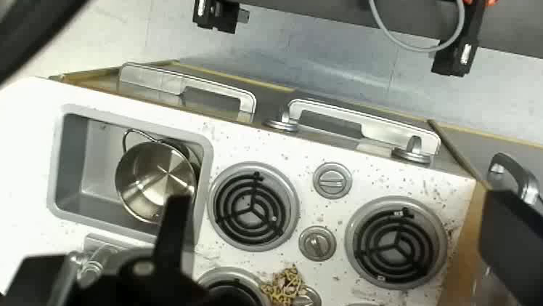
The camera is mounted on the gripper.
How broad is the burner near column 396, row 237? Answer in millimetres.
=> 132 mm
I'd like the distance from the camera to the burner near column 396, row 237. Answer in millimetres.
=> 733 mm
